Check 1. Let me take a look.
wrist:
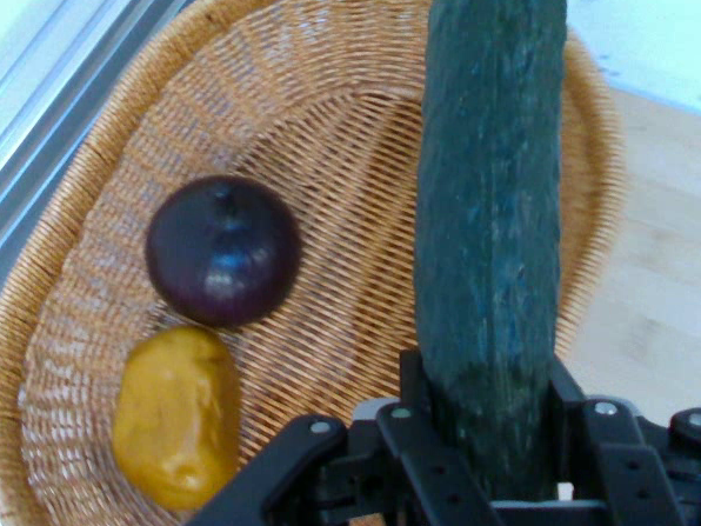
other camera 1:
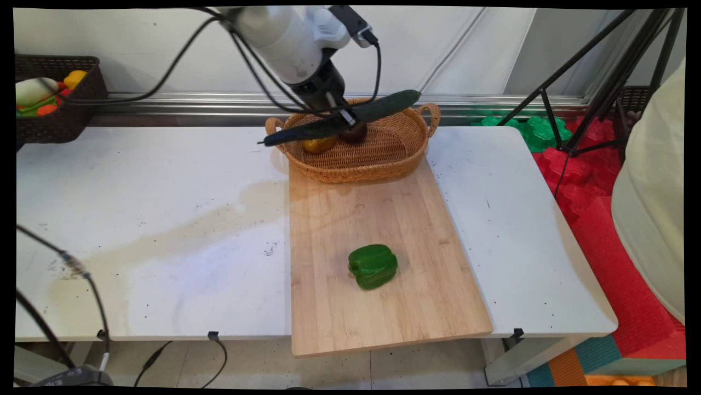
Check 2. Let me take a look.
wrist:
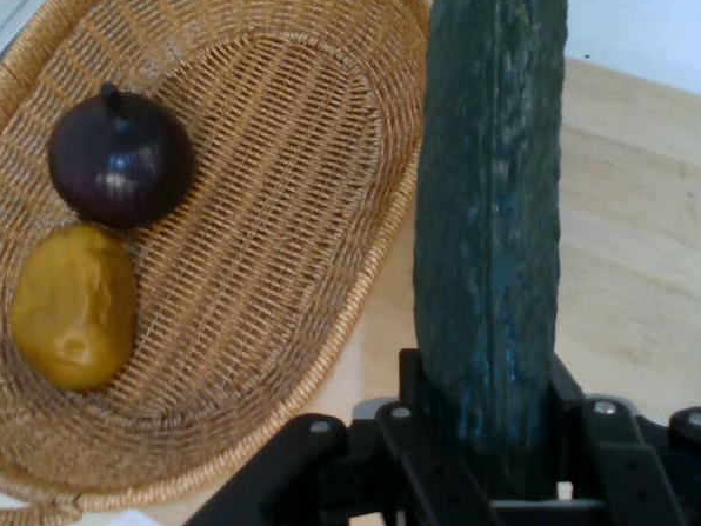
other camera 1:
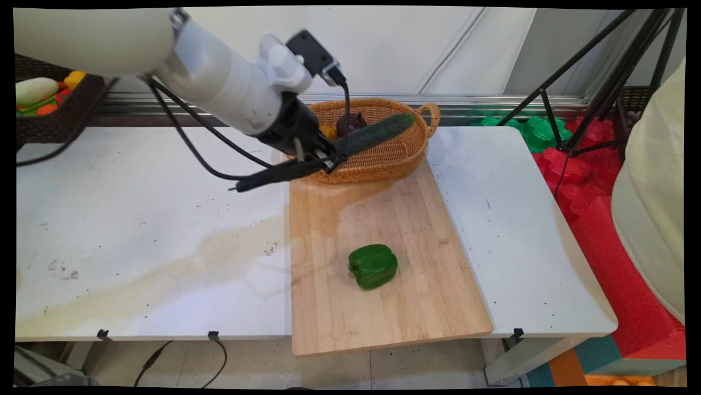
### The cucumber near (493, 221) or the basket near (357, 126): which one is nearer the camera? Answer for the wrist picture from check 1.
The cucumber sits closer.

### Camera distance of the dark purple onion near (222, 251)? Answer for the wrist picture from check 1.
About 34.6 centimeters from the camera.

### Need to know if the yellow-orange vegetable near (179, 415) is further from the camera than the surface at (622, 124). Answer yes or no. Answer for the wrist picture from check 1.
No

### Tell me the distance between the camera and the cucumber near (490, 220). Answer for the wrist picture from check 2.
The depth is 14.6 centimeters.

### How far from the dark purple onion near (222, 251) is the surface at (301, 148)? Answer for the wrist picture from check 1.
Roughly 11.0 centimeters in a straight line.

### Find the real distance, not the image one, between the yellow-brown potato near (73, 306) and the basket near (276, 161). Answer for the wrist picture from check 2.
That's roughly 15.1 centimeters.

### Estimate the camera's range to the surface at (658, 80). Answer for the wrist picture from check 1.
Estimated at 42.5 centimeters.

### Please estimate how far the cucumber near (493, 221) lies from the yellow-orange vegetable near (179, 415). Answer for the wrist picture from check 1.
It comes to 24.3 centimeters.

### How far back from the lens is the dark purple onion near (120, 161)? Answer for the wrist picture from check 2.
Roughly 39.4 centimeters from the viewpoint.

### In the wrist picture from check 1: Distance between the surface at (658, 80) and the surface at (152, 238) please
Straight line: 30.4 centimeters.

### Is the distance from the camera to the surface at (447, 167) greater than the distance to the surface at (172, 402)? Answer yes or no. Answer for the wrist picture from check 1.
No

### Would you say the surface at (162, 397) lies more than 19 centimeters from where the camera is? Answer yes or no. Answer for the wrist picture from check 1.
Yes

